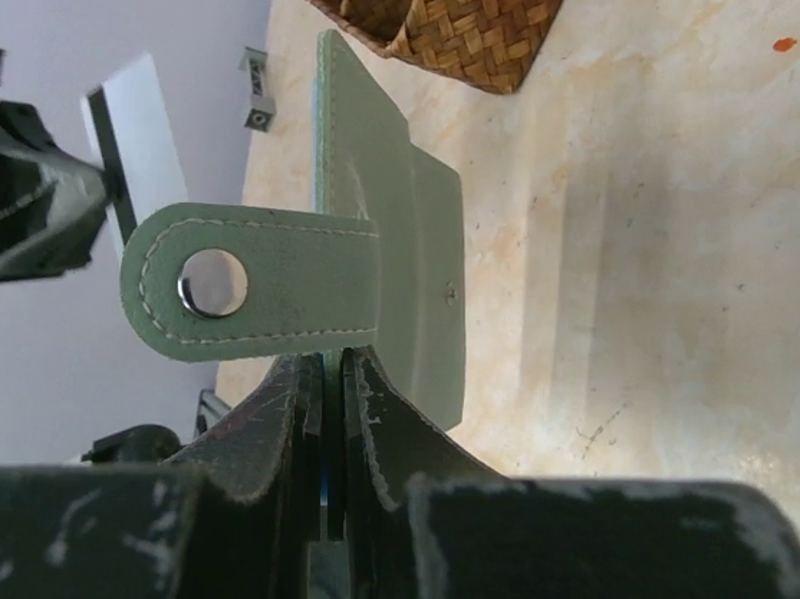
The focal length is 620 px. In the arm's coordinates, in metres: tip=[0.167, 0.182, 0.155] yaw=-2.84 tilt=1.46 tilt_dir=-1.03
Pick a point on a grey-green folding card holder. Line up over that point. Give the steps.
Grey-green folding card holder: at (355, 265)
Going straight down, the gripper lands at: (731, 401)
Error right in the image ≈ 0.034 m, ignoring height (the point only appears left of the landing spot because of the viewpoint)
Error up in the image ≈ 0.005 m
Image right, in the arm's axes = (cos(yaw), sin(yaw)) = (cos(-2.84), sin(-2.84)) = (-0.955, -0.297)
Image up, in the arm's axes = (-sin(yaw), cos(yaw)) = (0.297, -0.955)
Move = error right · image right + error up · image up = 0.034 · (-0.955, -0.297) + 0.005 · (0.297, -0.955) = (-0.031, -0.015) m
New position = tip + move = (0.167, 0.182) + (-0.031, -0.015) = (0.136, 0.167) m
Length of the move = √((-0.031)² + (-0.015)²) = 0.034 m
Lined up already (within 0.02 m)? 0.034 ≥ 0.02, so no
